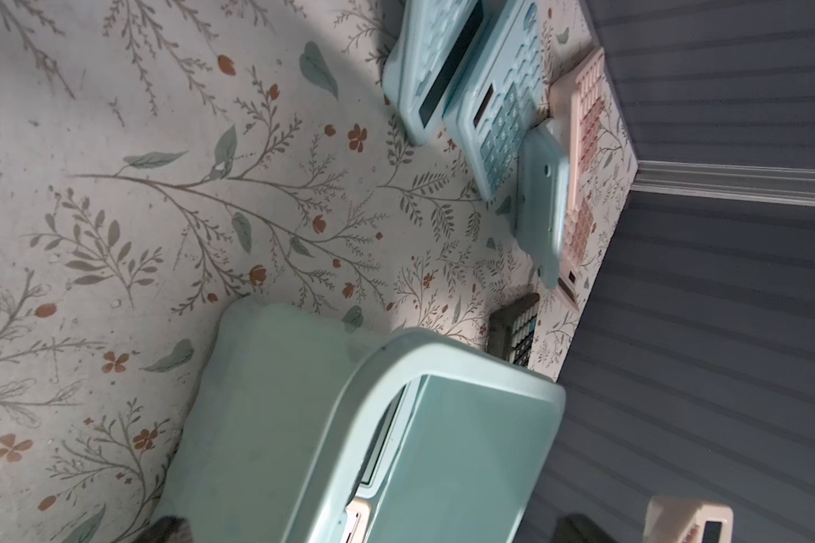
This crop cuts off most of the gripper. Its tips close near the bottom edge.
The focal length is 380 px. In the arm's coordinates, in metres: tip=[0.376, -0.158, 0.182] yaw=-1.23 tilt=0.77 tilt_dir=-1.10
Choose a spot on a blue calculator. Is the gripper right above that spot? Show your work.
Blue calculator: pixel (490, 115)
Where the gripper would land: (153, 330)
Error right in the image ≈ 0.256 m
Error up in the image ≈ 0.110 m
Image right, in the arm's axes = (cos(yaw), sin(yaw)) = (cos(-1.23), sin(-1.23)) = (0.334, -0.942)
Image up, in the arm's axes = (-sin(yaw), cos(yaw)) = (0.942, 0.334)
Move = error right × image right + error up × image up = 0.256 × (0.334, -0.942) + 0.110 × (0.942, 0.334) = (0.189, -0.204) m
Target = tip + move = (0.376, -0.158) + (0.189, -0.204) = (0.565, -0.362) m
Length of the move = √(0.189² + (-0.204)²) = 0.278 m
Lined up (within 0.02 m)? 0.278 ≥ 0.02, so no
